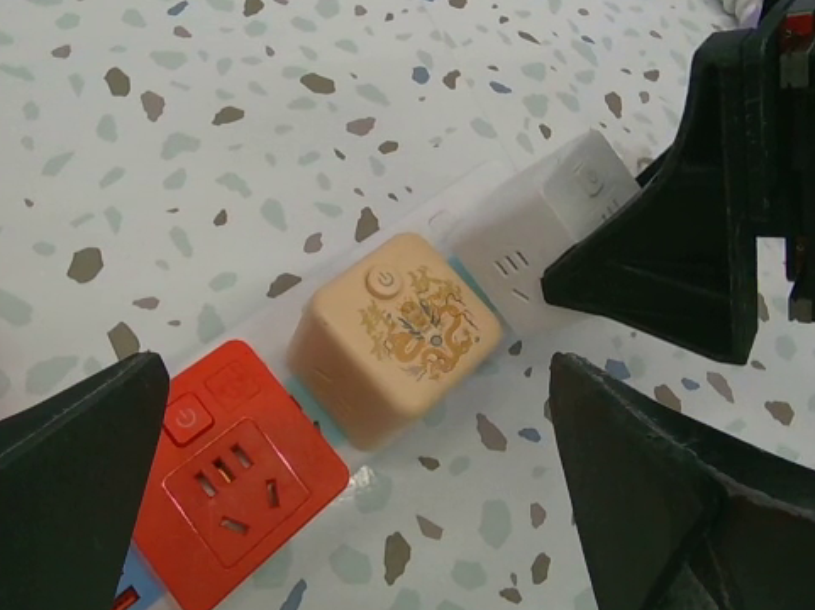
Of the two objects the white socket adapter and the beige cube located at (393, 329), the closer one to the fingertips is the beige cube.
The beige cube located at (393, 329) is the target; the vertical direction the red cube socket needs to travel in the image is up.
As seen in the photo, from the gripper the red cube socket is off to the left.
